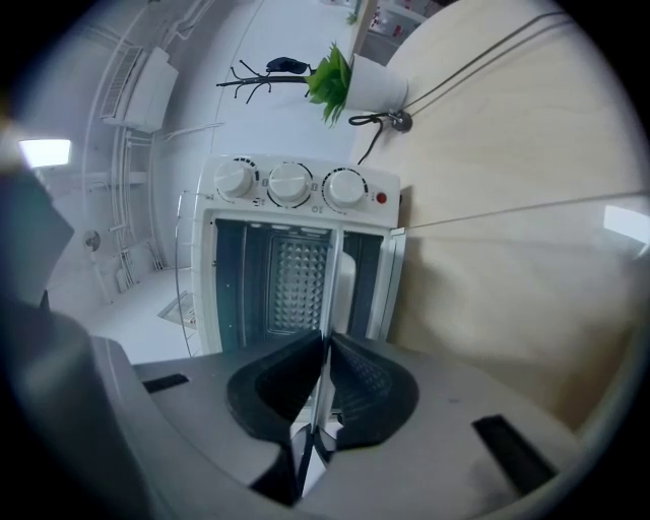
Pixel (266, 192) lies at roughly 16.0 centimeters from the camera.
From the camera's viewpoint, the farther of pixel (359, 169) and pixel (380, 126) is pixel (380, 126).
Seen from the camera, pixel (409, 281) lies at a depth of 17.2 centimeters.
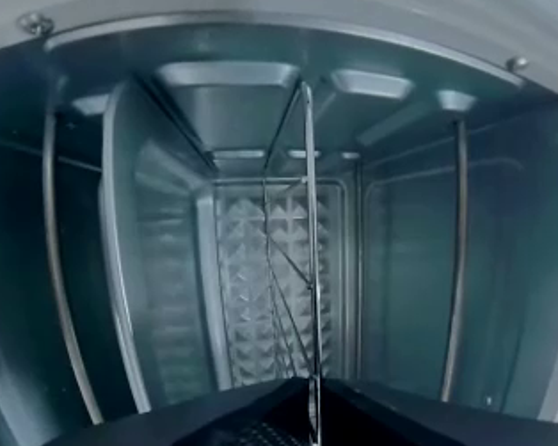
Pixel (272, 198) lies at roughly 30.3 centimeters from the camera.
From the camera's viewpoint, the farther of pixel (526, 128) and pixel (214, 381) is pixel (214, 381).
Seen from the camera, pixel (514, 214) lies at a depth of 9.9 centimeters.
